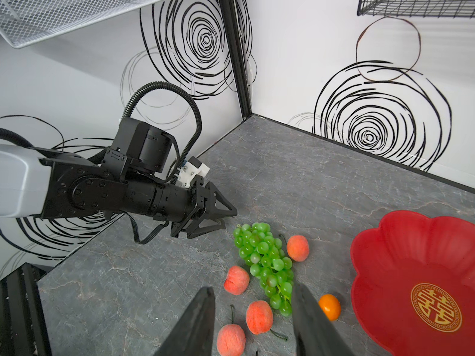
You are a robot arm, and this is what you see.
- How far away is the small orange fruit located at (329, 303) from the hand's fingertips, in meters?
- Around 0.27 m.
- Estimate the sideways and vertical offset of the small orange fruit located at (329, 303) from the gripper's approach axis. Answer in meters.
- Right: 0.12 m; down: 0.20 m.
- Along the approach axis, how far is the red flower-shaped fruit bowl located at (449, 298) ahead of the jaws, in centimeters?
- Around 13 cm.
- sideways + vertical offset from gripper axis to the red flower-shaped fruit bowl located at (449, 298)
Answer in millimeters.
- Right: 301 mm; down: 199 mm.
